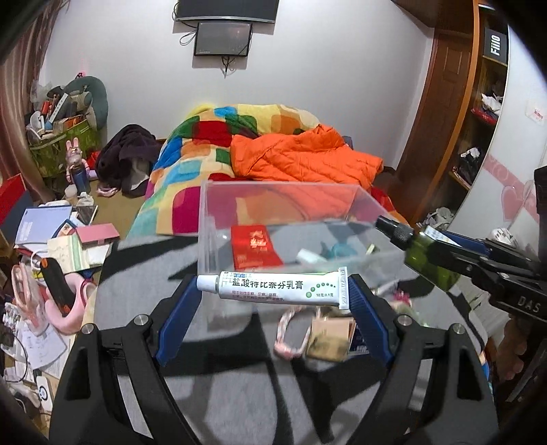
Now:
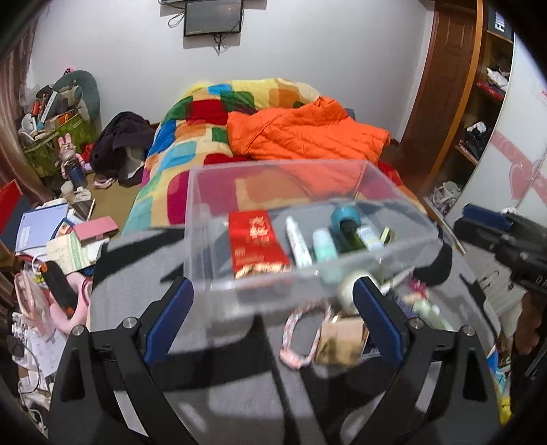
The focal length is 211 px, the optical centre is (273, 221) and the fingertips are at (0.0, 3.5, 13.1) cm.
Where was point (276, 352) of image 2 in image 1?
[270, 344]
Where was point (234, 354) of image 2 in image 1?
[232, 345]
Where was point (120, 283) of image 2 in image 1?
[129, 280]
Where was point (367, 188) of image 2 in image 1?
[358, 211]
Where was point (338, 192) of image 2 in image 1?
[331, 213]
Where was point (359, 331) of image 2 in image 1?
[346, 329]
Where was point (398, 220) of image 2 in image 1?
[384, 238]
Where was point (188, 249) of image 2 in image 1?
[198, 251]
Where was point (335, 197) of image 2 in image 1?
[328, 217]
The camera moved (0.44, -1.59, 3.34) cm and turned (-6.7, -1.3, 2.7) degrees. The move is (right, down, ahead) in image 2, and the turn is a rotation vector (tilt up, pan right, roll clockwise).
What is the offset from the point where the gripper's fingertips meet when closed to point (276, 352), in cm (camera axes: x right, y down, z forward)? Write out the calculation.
In image 1: (270, 344)
Lens distortion: noticeable, but triangulation still works here
Without the rotation = (270, 344) rotated by (6.7, 1.3, -2.7) degrees = (280, 313)
Shift in y = 313 - 352 = -39 px
Pixels from centre = 313 - 221 = 92 px
Depth = (focal length * move down - pixels from centre * move ahead) / shift = (211 * (-1.59) - 92 * 3.34) / (-39) = (-335.49 - 307.28) / (-39) = -642.77 / (-39) = 16.5 cm
Right of the camera ~ 0.2 cm
Down from the camera ~ 11.9 cm
Offset = (right, down, depth) - fingertips = (0.2, 11.9, 16.5) - (0.0, 3.5, 13.1) = (0.2, 8.4, 3.4) cm
Between the fingers? no
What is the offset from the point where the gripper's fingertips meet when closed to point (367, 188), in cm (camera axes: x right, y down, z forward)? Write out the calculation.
In image 1: (358, 211)
Lens distortion: small
Without the rotation = (358, 211) rotated by (6.7, 1.3, -2.7) degrees = (364, 182)
Shift in y = 182 - 188 = -6 px, too small to triangulate
Estimated depth ~ 30.4 cm
Right of the camera ~ 14.6 cm
Down from the camera ~ -5.1 cm
Offset = (right, down, depth) - fingertips = (14.6, -5.1, 30.4) - (0.0, 3.5, 13.1) = (14.6, -8.6, 17.3) cm
Between the fingers? no
